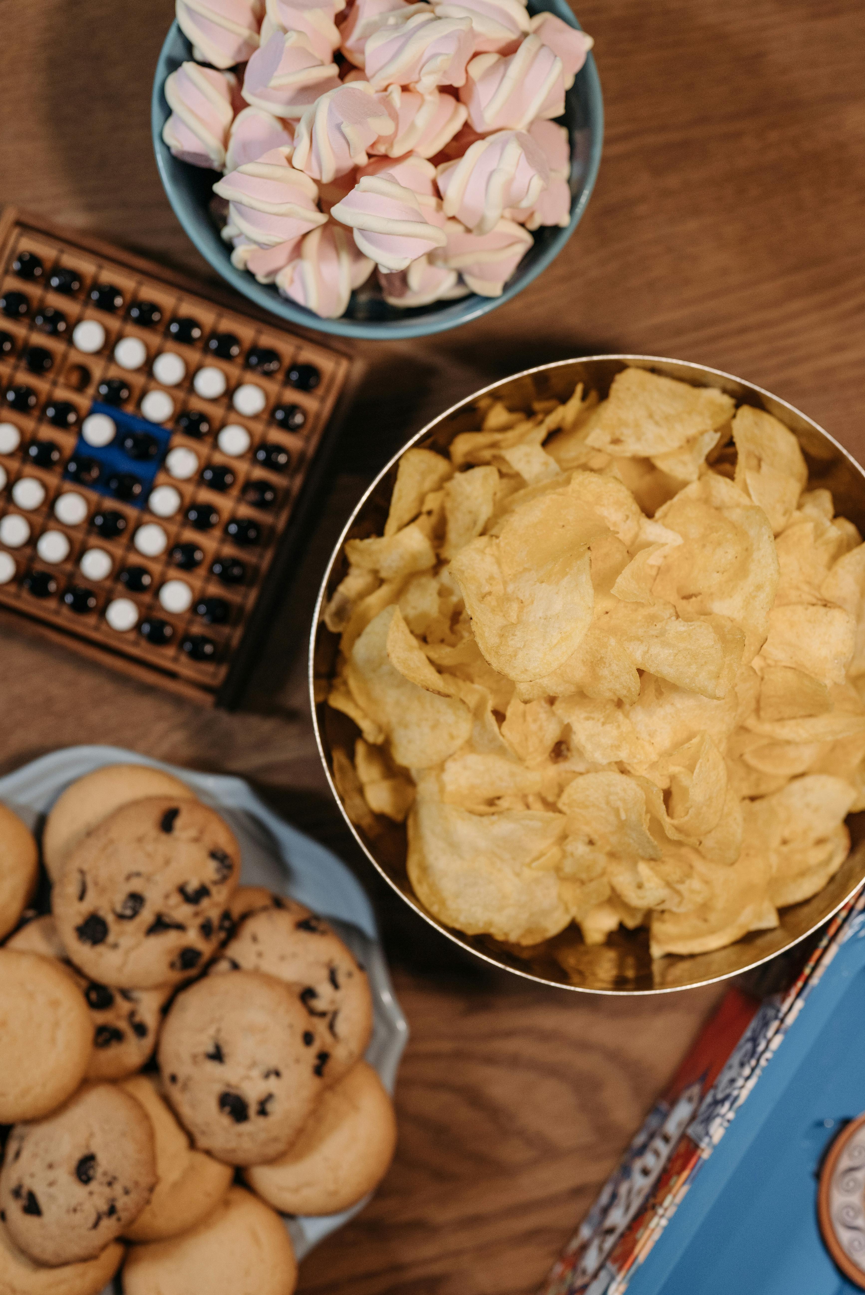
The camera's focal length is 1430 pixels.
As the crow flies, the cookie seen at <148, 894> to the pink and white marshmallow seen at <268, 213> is 22.4 centimetres.
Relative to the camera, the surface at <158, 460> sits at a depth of 50.4 centimetres.
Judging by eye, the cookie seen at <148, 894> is 48.0 centimetres from the camera.
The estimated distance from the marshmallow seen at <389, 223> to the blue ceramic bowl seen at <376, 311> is 6.4 centimetres.
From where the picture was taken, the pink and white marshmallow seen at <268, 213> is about 41.8 centimetres away.
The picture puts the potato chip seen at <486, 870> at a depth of 45.6 centimetres.
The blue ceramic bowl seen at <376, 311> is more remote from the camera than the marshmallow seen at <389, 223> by 6.3 centimetres.
